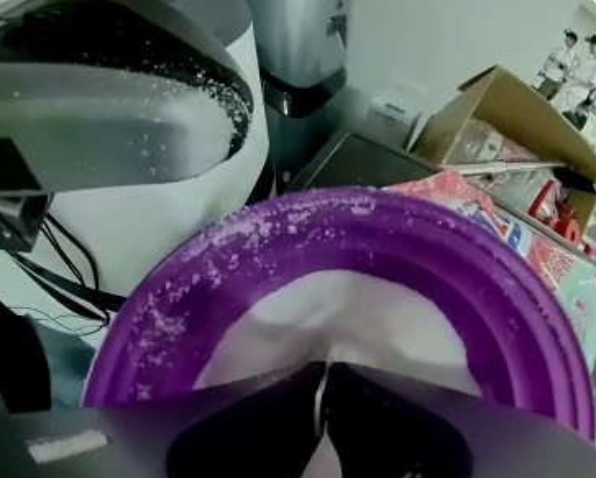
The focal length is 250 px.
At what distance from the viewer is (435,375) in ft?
0.375

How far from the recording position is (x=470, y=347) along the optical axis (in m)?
0.108

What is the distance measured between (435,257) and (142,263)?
37.2cm

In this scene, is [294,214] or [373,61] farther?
[373,61]

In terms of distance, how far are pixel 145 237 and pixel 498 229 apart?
422 millimetres

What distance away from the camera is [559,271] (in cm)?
17.0

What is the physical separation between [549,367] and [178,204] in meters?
0.388

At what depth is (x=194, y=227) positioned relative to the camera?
15.00 inches

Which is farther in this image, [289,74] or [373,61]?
[373,61]

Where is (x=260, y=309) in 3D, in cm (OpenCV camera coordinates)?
(-1.9, 3.5, 12.3)

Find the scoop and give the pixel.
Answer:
(320, 404)

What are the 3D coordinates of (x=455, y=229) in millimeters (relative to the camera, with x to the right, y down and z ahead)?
(60, -4, 84)

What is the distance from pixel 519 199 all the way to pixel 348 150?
48.9cm

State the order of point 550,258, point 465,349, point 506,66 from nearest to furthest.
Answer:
point 465,349, point 550,258, point 506,66

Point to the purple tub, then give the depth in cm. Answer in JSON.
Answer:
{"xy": [521, 293], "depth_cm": 7.5}

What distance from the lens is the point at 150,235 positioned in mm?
315

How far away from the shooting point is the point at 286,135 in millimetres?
846

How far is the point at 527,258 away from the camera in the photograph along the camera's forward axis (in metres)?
0.185

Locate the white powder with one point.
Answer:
(353,322)

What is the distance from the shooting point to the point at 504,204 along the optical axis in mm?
304
